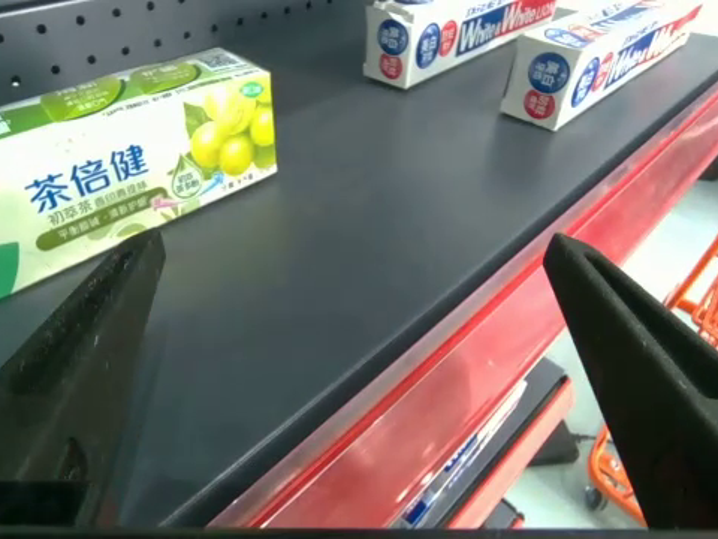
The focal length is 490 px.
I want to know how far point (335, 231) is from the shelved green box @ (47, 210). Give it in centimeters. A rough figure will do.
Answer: 12 centimetres
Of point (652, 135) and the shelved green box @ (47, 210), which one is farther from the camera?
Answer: Point (652, 135)
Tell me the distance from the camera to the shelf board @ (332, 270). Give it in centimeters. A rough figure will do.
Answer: 20 centimetres
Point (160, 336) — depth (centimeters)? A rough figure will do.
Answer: 17 centimetres
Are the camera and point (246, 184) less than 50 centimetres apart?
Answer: Yep
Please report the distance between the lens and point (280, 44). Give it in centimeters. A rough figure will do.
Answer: 41 centimetres
